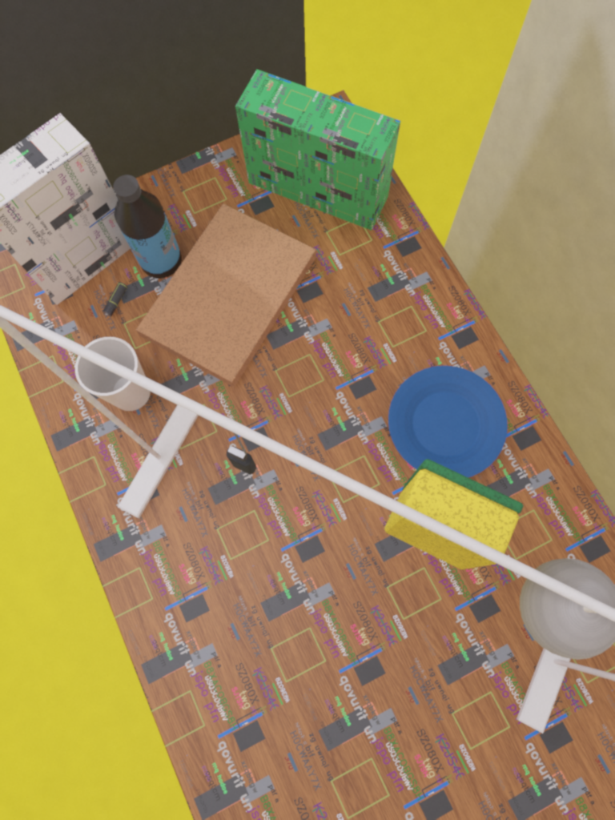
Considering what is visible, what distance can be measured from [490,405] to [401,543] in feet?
0.713

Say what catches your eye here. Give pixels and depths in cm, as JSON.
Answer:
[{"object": "box", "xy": [58, 209], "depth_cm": 77.7}, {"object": "bottle", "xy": [146, 228], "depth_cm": 80.4}]

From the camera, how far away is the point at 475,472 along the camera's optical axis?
818 mm

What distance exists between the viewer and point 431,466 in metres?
0.361

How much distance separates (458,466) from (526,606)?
461mm

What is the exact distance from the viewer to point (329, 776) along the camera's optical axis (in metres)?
0.738

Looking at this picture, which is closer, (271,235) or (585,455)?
(271,235)

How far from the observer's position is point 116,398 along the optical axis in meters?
0.785

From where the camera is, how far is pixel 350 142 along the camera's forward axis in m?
0.792

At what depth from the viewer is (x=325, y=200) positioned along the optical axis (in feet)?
3.009

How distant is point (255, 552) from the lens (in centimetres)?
81.1

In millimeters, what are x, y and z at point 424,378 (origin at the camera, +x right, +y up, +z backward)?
(158, 43, -858)

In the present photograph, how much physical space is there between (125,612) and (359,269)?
0.561m

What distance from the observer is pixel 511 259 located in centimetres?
147.6

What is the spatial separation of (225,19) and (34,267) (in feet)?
1.657

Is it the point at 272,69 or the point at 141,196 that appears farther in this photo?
the point at 272,69

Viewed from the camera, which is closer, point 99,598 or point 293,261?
point 293,261

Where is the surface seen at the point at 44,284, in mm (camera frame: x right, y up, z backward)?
(-356, 169, -862)
